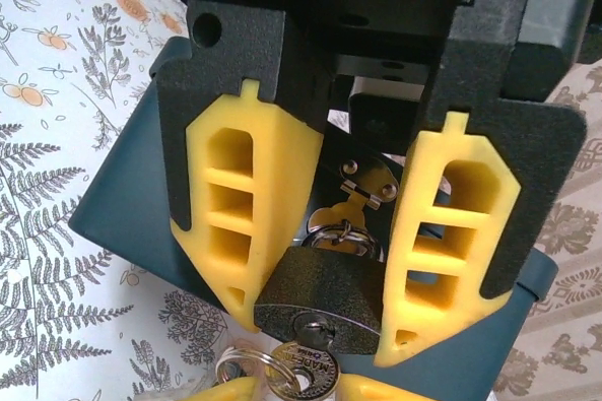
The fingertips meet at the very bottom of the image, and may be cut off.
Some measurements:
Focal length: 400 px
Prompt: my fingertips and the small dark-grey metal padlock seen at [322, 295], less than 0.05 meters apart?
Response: Yes

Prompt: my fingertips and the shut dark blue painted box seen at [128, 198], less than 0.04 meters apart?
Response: No

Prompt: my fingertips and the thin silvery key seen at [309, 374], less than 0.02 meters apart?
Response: Yes

